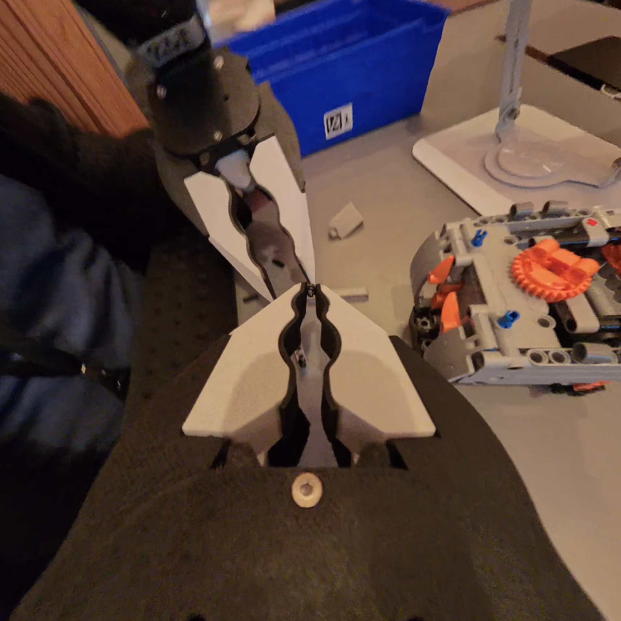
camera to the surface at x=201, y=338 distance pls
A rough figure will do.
23 centimeters
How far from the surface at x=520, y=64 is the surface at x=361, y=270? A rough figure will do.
27 centimeters
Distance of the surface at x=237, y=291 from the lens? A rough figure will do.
28 centimeters
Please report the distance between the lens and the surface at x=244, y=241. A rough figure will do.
18 centimeters
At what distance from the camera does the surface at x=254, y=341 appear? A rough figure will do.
9 centimeters
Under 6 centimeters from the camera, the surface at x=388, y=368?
nope
